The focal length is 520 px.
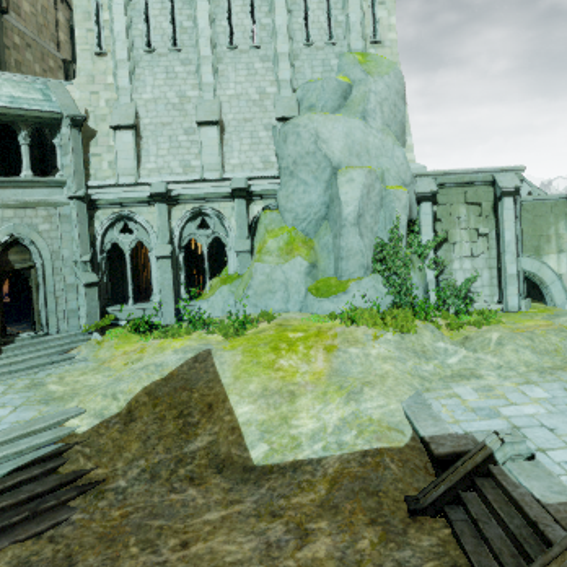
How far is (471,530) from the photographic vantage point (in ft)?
30.3

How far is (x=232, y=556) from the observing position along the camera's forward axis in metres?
9.50

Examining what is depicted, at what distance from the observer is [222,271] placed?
23.7 metres

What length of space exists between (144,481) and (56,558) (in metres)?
2.32

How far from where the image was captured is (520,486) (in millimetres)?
9150

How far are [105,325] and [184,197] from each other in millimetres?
5898

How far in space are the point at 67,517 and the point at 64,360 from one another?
360 inches

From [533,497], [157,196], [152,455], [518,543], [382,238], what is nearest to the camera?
[518,543]

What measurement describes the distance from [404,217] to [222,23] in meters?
11.1

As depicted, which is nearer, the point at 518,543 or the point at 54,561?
the point at 518,543

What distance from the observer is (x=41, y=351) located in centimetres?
1974

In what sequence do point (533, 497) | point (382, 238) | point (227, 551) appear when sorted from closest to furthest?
1. point (533, 497)
2. point (227, 551)
3. point (382, 238)

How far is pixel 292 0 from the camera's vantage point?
20794mm

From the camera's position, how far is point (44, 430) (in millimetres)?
13476

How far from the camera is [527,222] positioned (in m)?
21.9

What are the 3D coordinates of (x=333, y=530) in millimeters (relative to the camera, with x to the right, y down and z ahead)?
(916, 4374, 9863)

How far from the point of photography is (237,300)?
20702 mm

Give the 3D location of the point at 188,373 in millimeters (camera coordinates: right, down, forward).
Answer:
(-2677, 2474, 15263)

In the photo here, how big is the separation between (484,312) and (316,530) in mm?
14078

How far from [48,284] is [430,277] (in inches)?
600

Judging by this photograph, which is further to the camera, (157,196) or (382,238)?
(157,196)

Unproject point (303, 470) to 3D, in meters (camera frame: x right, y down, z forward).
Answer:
(0.46, 3.94, 11.69)
